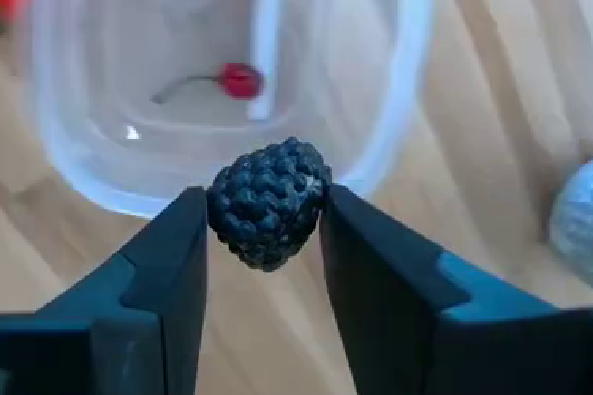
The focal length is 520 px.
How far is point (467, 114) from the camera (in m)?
0.311
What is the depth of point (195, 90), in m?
0.265
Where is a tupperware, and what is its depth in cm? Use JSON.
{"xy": [57, 73], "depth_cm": 24.6}
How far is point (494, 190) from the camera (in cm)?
33.2
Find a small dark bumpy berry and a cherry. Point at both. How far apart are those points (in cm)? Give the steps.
Small dark bumpy berry: pixel (269, 198), depth ~ 10.1 cm
Cherry: pixel (244, 81), depth ~ 26.2 cm
Offset across the image ~ 3.6 cm
Depth offset = 26.2 - 10.1 = 16.1 cm
Distance = sqrt(offset across the image**2 + depth offset**2) = sqrt(3.6**2 + 16.1**2) = 16.5 cm
